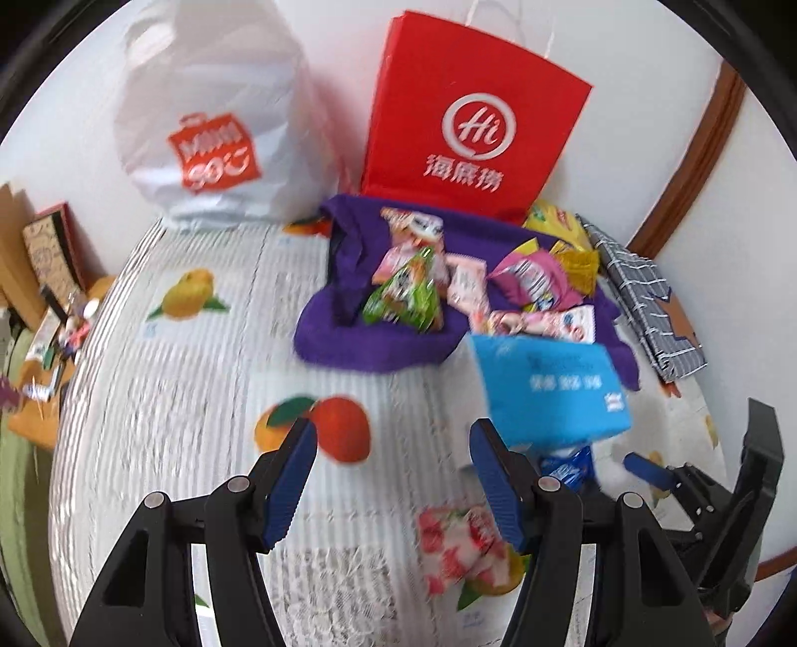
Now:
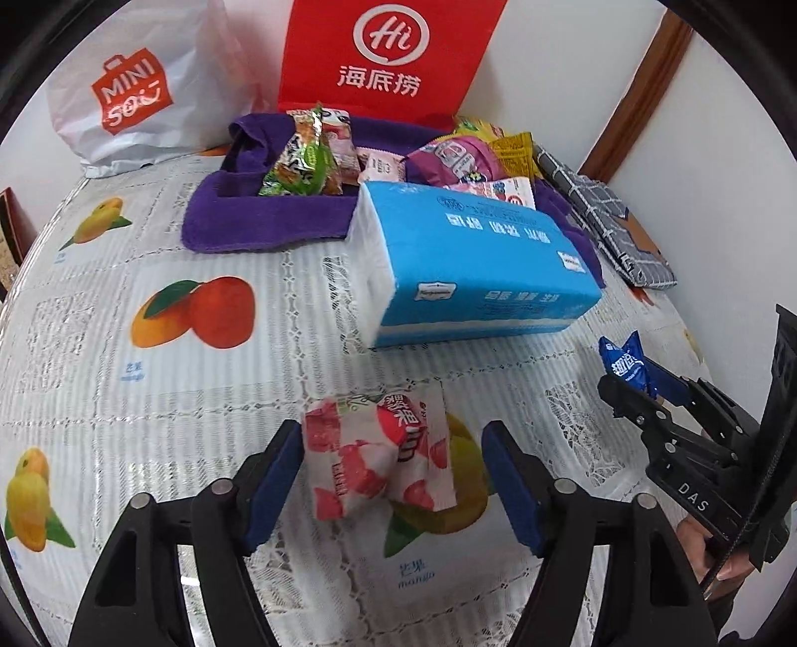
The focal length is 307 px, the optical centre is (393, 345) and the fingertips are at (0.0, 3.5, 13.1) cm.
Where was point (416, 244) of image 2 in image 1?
[508, 405]
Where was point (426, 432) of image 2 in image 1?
[496, 540]
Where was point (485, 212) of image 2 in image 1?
[557, 366]
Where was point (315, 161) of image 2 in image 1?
[426, 303]
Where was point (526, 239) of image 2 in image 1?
[584, 389]
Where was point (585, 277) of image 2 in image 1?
[621, 414]
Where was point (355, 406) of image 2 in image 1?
[453, 524]
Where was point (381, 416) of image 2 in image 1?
[470, 532]
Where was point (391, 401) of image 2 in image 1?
[474, 517]
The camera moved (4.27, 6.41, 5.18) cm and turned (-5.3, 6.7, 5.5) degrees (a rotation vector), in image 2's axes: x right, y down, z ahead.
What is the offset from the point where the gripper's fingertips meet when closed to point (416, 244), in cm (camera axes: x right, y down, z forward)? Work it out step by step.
Match in image 1: (508, 405)
Lens distortion: too large to triangulate
Depth ≈ 13.4 cm
Right of the camera ≈ 1.1 cm
Down from the camera ≈ -4.6 cm
From the fingertips = (right, down, depth) - fingertips = (1.1, -4.6, 13.4) - (0.0, 3.5, 13.1) = (1.1, -8.1, 0.3) cm
If I closed now, would that point be between the fingertips? no
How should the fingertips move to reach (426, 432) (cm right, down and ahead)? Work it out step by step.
Match in image 1: (496, 540)
Lens distortion: too large to triangulate
Depth ≈ 11.8 cm
Right of the camera ≈ 1.3 cm
Down from the camera ≈ 3.5 cm
From the fingertips = (right, down, depth) - fingertips = (1.3, 3.5, 11.8) - (0.0, 3.5, 13.1) = (1.3, 0.0, -1.3) cm
If I closed now, would that point be between the fingertips? yes
